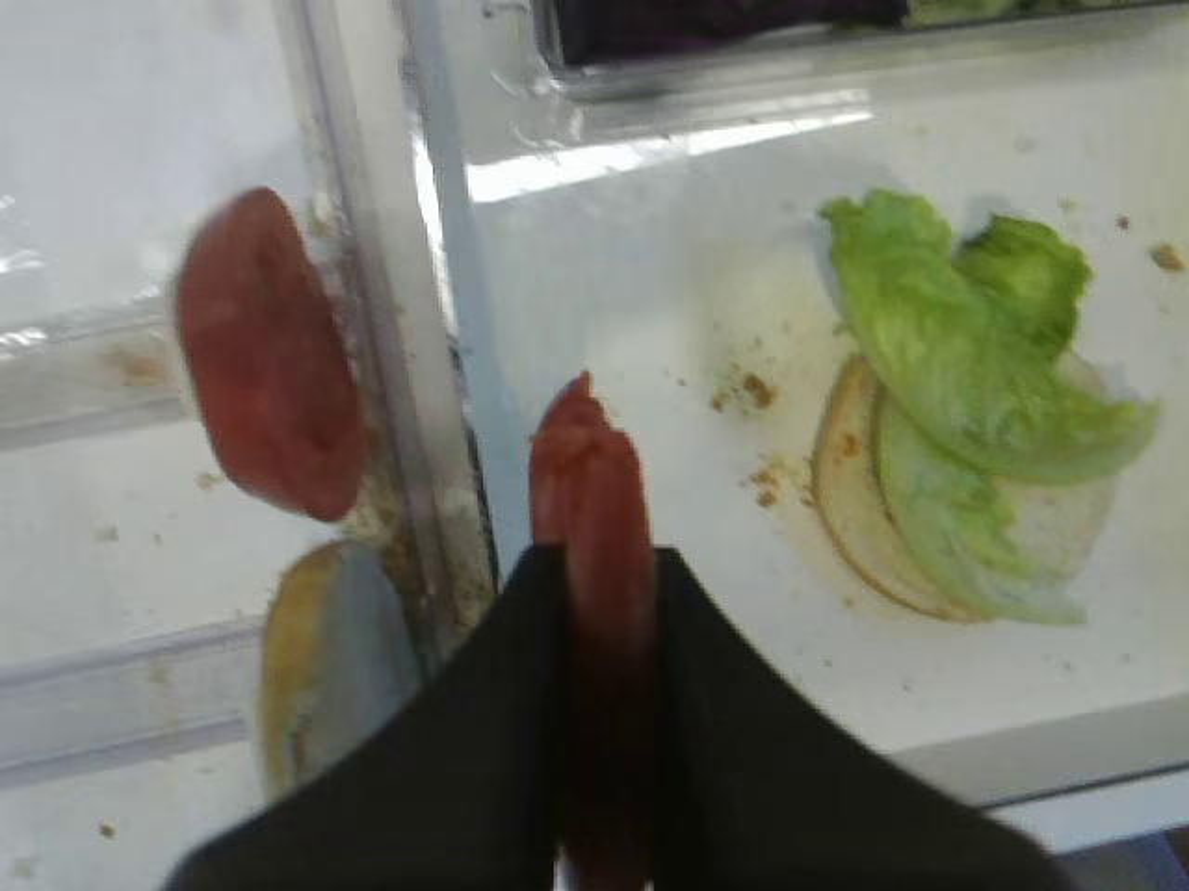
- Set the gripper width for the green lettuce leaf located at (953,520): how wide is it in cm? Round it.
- 3 cm
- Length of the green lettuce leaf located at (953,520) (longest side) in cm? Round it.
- 7 cm
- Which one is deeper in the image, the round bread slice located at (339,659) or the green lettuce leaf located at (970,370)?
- the green lettuce leaf
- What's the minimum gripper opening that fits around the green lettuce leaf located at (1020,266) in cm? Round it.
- 2 cm
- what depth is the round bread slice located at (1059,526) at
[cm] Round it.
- 27 cm
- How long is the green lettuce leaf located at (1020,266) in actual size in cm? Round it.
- 4 cm
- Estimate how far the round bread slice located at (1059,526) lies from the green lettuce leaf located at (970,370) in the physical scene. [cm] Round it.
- 7 cm
